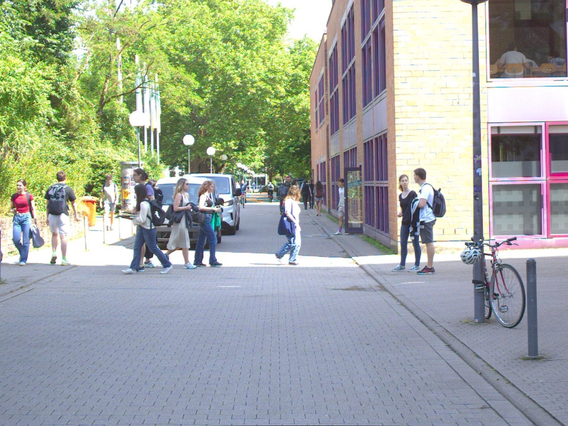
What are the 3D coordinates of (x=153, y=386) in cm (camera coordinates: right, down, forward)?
(-102, 135, 955)

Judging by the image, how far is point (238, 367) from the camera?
10542 millimetres

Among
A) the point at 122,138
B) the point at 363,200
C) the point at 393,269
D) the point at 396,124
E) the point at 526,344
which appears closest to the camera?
the point at 526,344

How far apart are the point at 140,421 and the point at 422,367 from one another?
3154mm

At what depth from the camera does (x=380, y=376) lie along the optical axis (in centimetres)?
1012

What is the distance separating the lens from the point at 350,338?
12462mm

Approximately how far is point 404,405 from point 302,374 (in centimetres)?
168

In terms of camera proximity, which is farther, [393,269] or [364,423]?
[393,269]

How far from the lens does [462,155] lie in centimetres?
2615

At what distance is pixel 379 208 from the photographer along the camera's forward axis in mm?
34795

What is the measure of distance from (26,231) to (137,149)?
3751cm

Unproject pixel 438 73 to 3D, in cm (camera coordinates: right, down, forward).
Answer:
(333, -299, 2612)

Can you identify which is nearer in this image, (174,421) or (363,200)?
(174,421)

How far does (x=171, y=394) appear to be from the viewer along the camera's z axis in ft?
29.8

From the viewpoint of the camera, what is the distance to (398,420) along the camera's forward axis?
818 centimetres

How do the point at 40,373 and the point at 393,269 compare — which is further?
the point at 393,269

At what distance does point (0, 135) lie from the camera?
26.8 meters

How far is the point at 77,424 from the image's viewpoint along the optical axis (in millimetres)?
8034

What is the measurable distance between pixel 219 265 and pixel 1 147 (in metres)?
7.31

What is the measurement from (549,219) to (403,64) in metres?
4.62

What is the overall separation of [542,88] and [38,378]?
18.3m

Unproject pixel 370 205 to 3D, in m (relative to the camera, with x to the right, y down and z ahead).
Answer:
(2.71, -0.24, 37.98)

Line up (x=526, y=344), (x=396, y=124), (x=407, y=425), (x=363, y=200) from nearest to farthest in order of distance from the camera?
(x=407, y=425), (x=526, y=344), (x=396, y=124), (x=363, y=200)
